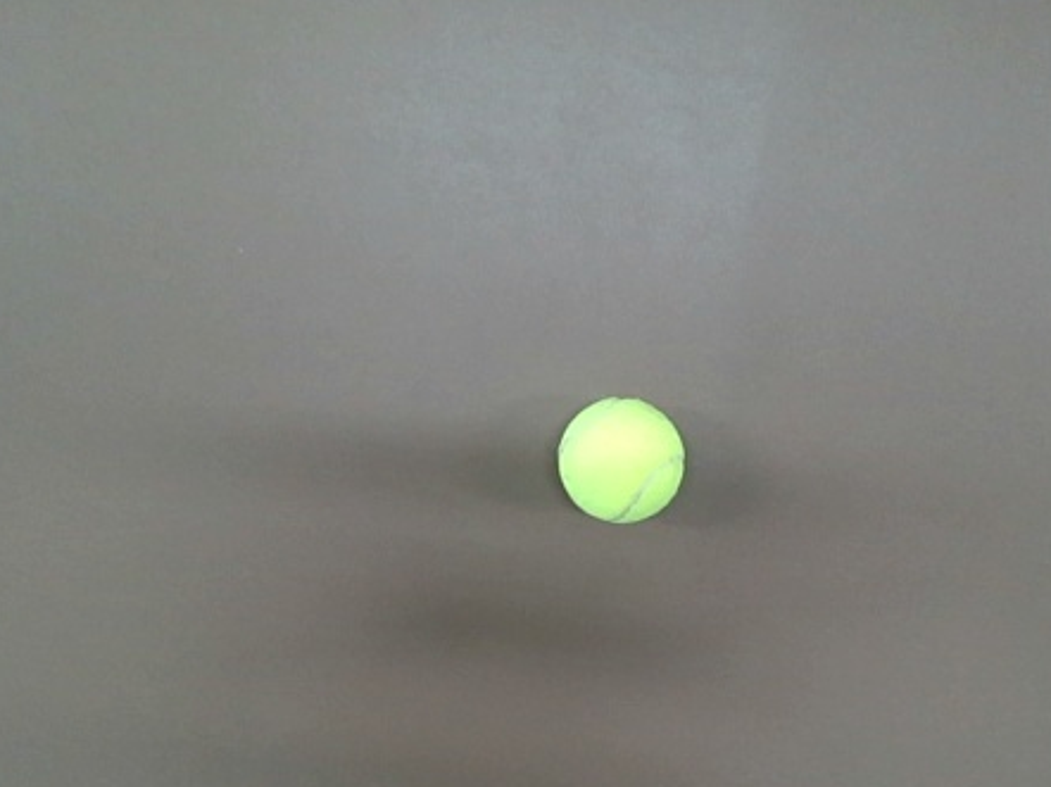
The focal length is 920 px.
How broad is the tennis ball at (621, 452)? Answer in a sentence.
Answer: It's about 6.3 centimetres across.
